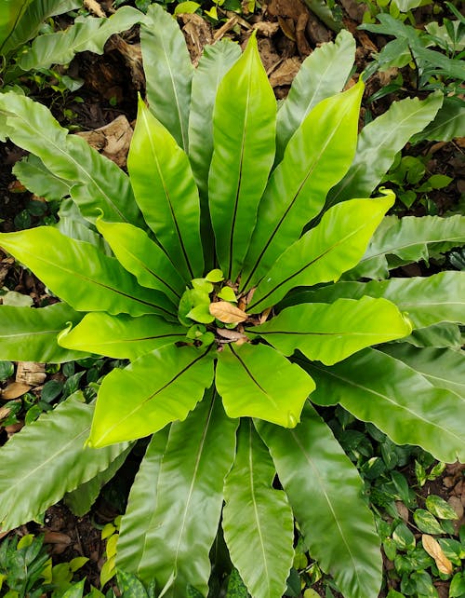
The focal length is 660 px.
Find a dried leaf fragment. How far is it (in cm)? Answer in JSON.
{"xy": [436, 553], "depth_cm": 118.8}
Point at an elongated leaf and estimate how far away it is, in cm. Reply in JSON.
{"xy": [240, 156], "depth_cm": 101.5}
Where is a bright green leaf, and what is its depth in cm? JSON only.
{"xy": [335, 329], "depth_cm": 91.6}
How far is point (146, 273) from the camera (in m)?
1.006
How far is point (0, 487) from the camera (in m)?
0.944
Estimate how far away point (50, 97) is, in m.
1.344
